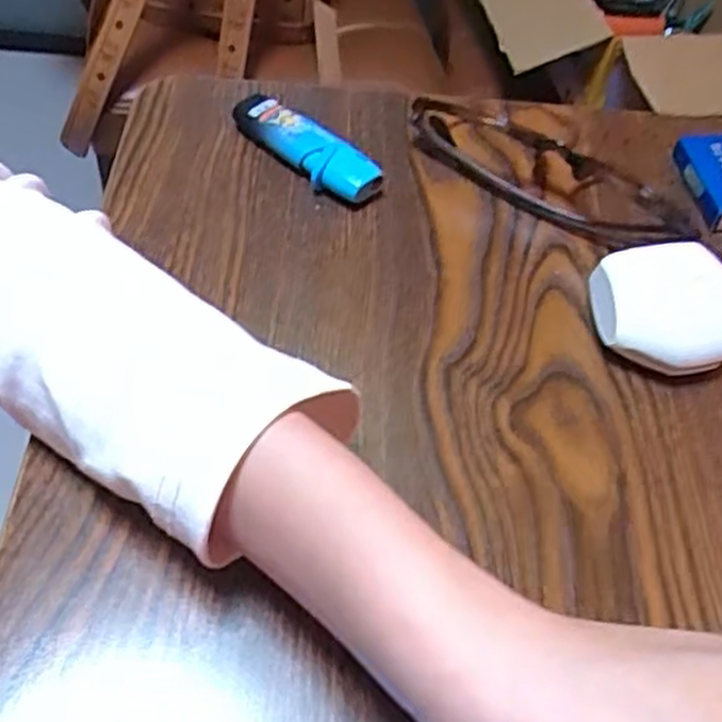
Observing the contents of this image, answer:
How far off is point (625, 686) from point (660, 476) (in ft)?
0.469

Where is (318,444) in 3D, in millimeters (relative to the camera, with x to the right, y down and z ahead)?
(-11, 22, 221)

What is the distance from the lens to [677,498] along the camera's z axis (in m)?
0.299

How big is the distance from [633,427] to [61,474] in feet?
0.682

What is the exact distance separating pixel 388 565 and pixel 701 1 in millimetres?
1076

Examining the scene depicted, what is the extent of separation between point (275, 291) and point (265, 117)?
0.101 metres

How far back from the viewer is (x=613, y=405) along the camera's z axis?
1.066ft

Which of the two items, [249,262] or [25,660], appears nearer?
[25,660]

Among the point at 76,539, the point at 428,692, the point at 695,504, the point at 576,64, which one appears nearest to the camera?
the point at 428,692

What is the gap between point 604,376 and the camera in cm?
33.1

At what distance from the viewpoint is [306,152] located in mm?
383

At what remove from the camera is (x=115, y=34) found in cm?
87.6

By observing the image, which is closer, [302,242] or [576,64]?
[302,242]

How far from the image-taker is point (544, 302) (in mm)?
353

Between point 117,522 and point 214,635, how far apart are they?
0.166ft

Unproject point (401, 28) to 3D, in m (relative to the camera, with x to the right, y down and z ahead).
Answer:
(0.053, -0.430, 1.067)

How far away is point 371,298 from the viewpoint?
34.3 centimetres

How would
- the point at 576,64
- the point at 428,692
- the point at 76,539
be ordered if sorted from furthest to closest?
the point at 576,64
the point at 76,539
the point at 428,692

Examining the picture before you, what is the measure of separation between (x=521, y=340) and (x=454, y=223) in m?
0.073

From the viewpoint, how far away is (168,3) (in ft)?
3.299

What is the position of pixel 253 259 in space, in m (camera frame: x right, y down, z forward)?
(-0.047, -0.044, 0.359)

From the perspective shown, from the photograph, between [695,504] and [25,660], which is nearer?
[25,660]

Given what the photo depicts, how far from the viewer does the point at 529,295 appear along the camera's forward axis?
0.356 metres
